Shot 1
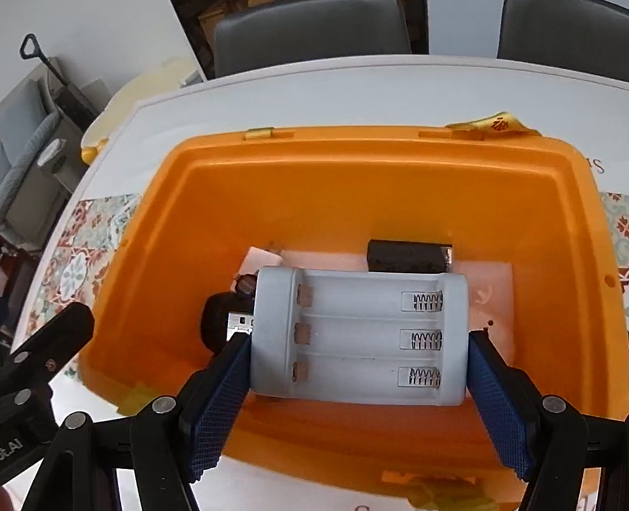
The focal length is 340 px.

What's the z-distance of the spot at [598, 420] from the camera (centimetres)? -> Around 5.8 centimeters.
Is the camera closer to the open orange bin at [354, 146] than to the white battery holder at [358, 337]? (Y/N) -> N.
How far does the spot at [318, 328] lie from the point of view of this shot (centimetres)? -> Its depth is about 11.4 centimeters.
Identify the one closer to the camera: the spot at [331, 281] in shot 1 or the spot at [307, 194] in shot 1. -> The spot at [331, 281] in shot 1 sits closer.
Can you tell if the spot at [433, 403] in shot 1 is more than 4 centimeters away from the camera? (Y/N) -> Y.
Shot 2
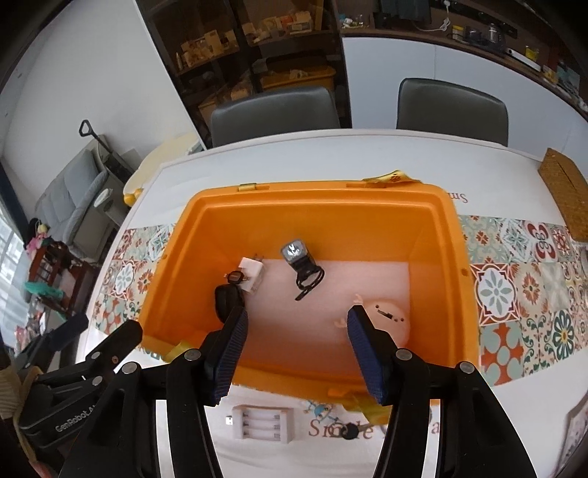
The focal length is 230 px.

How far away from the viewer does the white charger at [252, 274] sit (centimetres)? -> About 31.3 centimeters.
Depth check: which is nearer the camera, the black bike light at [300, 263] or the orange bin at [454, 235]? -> The orange bin.
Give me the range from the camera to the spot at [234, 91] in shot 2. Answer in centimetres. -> Around 97.1 centimeters.
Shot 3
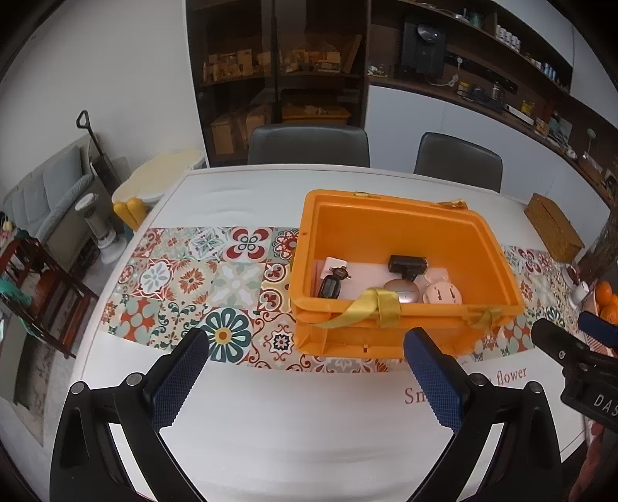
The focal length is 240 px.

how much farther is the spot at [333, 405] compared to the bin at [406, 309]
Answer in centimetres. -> Something like 6.7 centimeters.
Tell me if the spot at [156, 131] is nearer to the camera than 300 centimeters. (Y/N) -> Y.
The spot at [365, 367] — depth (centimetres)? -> It's about 31.0 centimeters away.
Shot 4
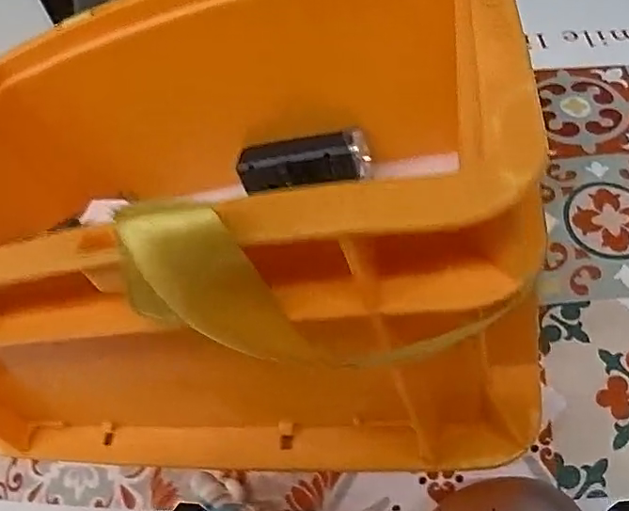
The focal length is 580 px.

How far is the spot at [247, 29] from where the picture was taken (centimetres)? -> 26.9 centimeters or so.
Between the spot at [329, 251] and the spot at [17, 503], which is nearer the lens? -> Pretty sure it's the spot at [329, 251].
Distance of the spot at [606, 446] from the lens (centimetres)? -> It's about 19.8 centimeters away.
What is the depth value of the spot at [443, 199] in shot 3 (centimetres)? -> Estimated at 58.8 centimeters.
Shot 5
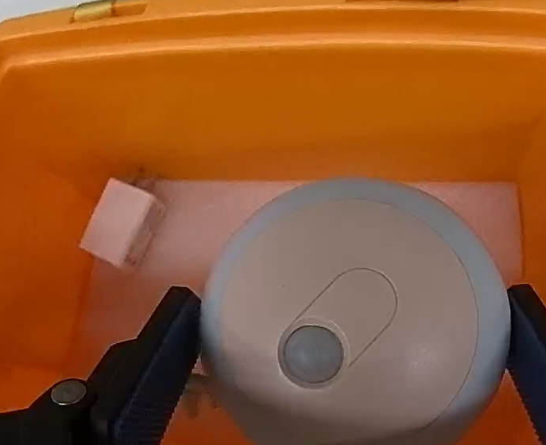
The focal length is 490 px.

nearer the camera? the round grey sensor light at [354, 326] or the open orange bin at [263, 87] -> The round grey sensor light sits closer.
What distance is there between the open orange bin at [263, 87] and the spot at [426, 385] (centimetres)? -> Roughly 14.6 centimeters in a straight line.
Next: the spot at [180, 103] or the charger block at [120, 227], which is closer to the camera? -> That's the spot at [180, 103].
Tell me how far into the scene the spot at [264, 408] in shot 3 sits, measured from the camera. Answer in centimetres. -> 27.2 centimeters or so.
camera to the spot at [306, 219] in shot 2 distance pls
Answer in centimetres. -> 25.0 centimeters, roughly.
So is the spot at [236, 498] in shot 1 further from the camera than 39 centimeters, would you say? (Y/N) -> N.
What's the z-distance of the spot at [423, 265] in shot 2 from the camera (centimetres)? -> Approximately 22.2 centimeters.
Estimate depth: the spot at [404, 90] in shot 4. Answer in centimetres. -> Estimated at 28.4 centimeters.
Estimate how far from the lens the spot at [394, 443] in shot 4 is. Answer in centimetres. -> Roughly 21.2 centimeters from the viewpoint.
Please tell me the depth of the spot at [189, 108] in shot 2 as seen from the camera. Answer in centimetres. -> I'd say 95.7 centimeters.
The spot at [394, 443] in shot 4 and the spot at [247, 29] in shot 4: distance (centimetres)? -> About 20.2 centimeters.
